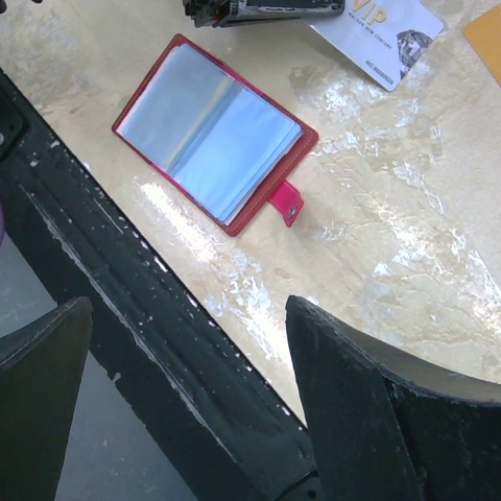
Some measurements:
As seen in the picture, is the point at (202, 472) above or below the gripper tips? The point at (202, 472) appears below the gripper tips in the picture.
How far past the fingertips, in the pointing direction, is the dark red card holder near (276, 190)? The dark red card holder near (276, 190) lies ahead of the gripper tips, along the gripper axis, by 16.4 centimeters.
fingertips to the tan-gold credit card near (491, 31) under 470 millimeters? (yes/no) Yes
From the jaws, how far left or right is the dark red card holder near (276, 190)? The off-center distance of the dark red card holder near (276, 190) from the gripper centerline is 6.9 centimeters to the right.
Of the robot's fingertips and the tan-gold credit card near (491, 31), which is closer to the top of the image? The tan-gold credit card near (491, 31) is nearer the top of the image than the robot's fingertips.
